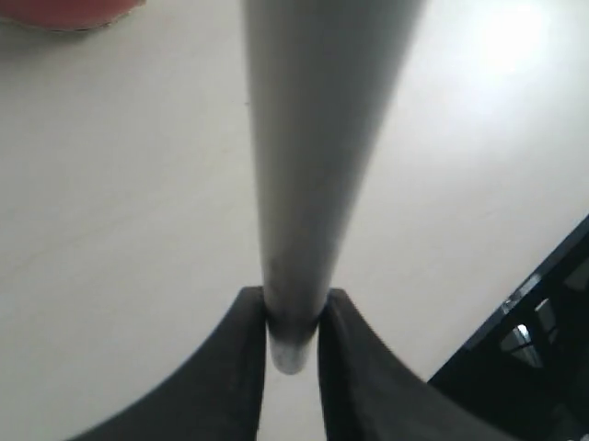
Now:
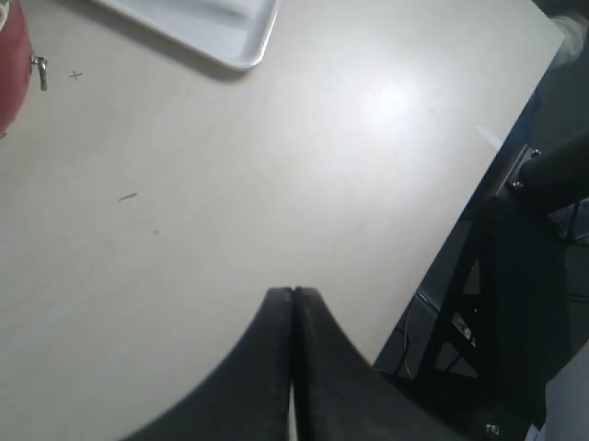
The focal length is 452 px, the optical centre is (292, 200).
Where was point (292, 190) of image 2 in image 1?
[424, 133]
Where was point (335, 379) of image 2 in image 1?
on the gripper
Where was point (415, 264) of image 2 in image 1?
[537, 246]
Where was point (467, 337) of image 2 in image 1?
[551, 328]
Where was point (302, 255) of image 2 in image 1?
[419, 210]
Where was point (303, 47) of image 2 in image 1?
out of view
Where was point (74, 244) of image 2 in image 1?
[192, 144]
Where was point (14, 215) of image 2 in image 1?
[138, 97]
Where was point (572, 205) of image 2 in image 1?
out of view
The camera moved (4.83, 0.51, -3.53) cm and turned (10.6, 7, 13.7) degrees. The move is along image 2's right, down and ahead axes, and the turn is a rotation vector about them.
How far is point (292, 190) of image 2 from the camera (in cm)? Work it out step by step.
In image 1: (424, 133)
Lens distortion: small
Without the rotation = (424, 133) rotated by (-10.6, -7, -13.7) degrees = (356, 195)
Disparity in x = 356 − 292 = 64 px
Pixels from centre = 356 − 292 = 64 px
Depth = (focal length × move right − pixels from centre × move ahead) / disparity = (452 × 4.83 − 64 × (-3.53)) / 64 = (2183.16 − (-225.92)) / 64 = 2409.08 / 64 = 37.6 cm
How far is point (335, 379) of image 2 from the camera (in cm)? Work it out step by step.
In image 1: it moves with the camera, so can't triangulate
Estimated depth ≈ 7.5 cm
